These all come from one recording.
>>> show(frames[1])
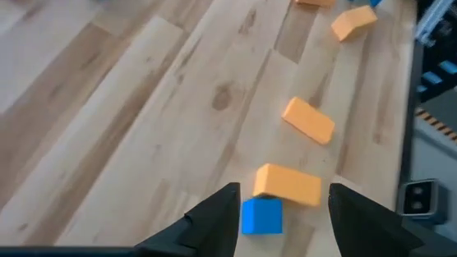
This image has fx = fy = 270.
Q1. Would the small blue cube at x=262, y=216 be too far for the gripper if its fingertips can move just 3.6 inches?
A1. yes

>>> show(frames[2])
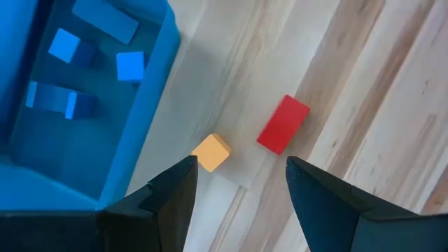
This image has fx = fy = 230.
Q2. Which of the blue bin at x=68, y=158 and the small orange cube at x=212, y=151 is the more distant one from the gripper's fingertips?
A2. the blue bin

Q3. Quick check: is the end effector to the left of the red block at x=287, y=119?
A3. yes

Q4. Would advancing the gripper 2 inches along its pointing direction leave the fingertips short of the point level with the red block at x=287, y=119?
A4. yes

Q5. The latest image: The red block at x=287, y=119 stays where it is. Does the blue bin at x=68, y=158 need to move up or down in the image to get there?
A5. up

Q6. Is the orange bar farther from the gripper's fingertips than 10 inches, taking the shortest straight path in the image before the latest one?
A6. no

